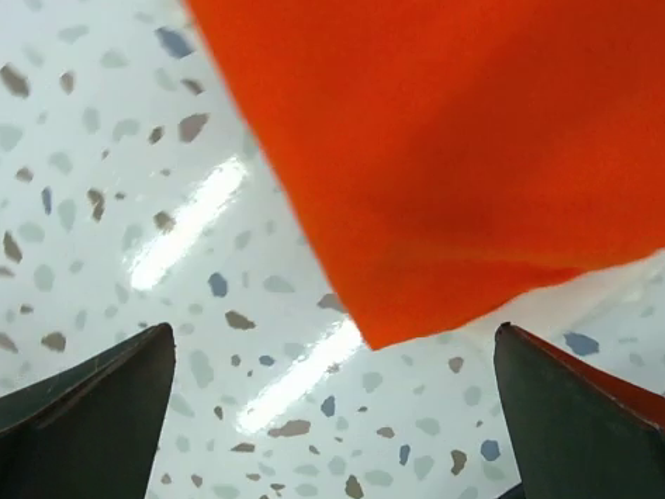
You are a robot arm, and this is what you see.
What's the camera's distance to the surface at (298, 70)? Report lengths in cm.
22.2
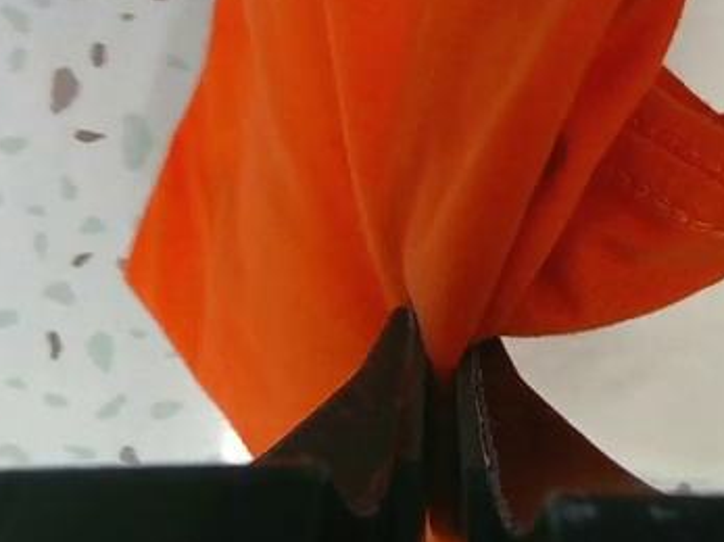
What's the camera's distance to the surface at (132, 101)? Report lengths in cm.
36.9
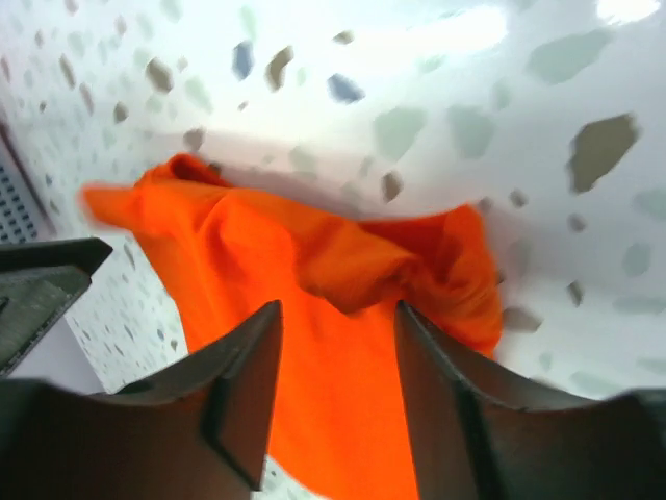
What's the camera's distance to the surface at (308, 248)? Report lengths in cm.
16.1
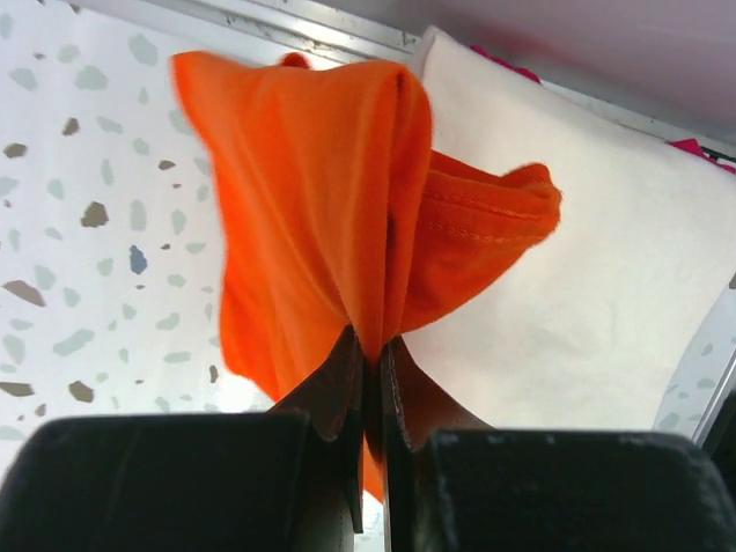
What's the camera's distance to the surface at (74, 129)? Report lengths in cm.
29.0
